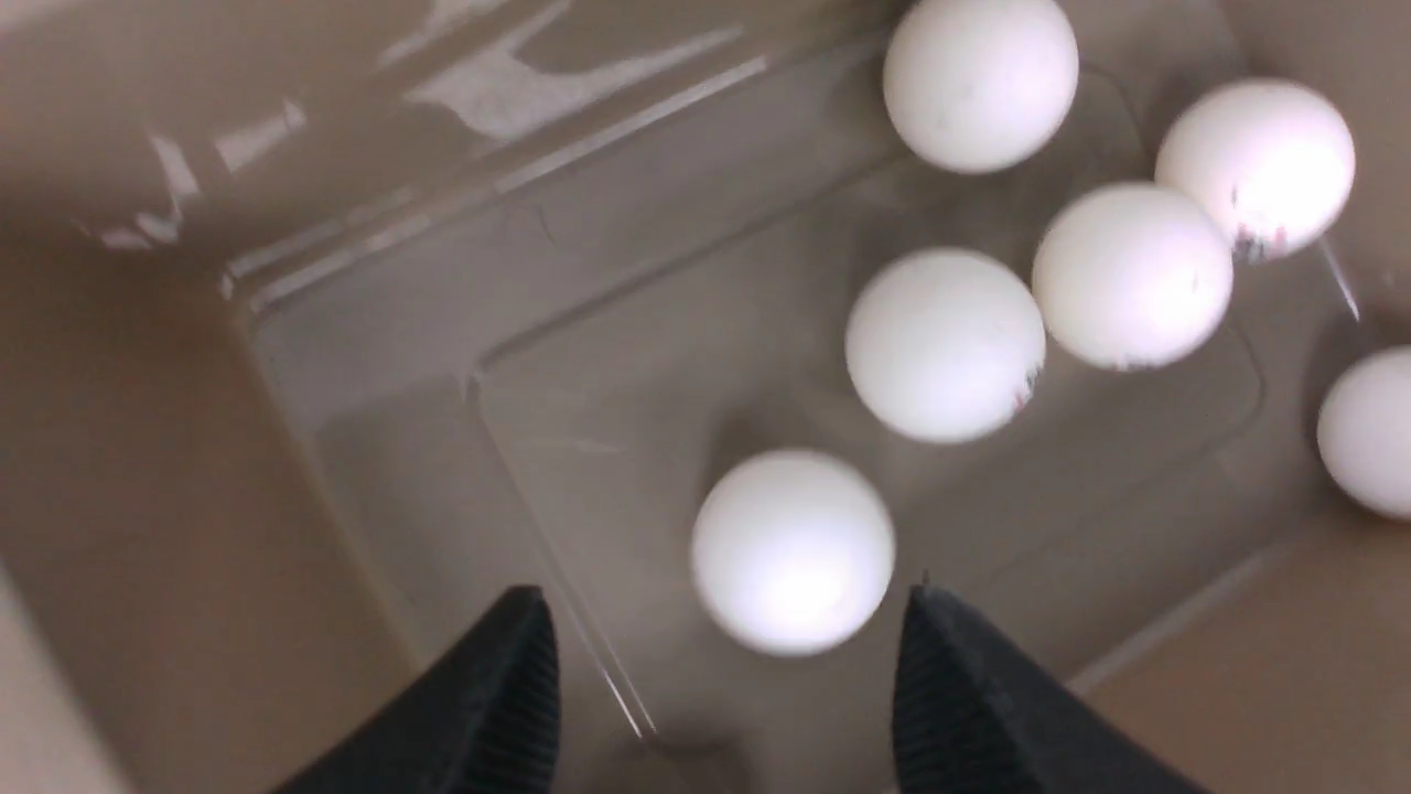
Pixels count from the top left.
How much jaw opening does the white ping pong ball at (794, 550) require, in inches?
1.6 inches
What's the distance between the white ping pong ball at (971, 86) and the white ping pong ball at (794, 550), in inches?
3.9 inches
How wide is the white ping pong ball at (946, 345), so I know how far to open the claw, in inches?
1.5 inches
